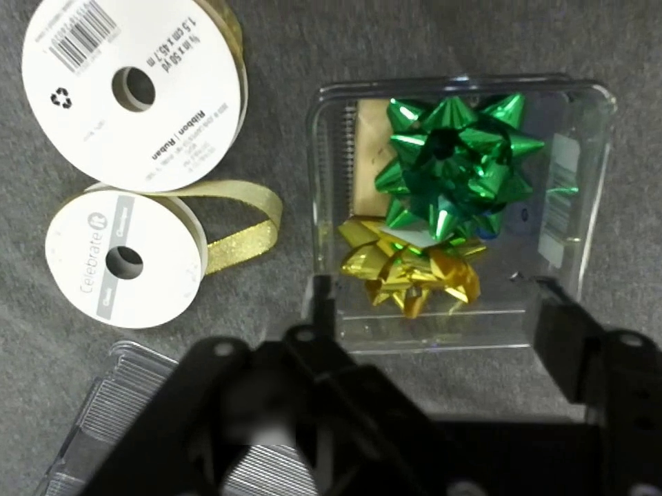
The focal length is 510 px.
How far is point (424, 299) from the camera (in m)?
0.216
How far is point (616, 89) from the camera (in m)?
0.261
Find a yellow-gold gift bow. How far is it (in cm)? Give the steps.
Pixel: (407, 271)
Opposite edges: (345, 257), (479, 286)
Size in pixels = √((479 - 345)² + (286 - 257)²) = 137 px
Actual size ≈ 5.8 cm
Distance from the camera = focal length × actual size / size in pixels = 510 × 5.8 / 137 = 21.6 cm
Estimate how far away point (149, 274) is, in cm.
28.0
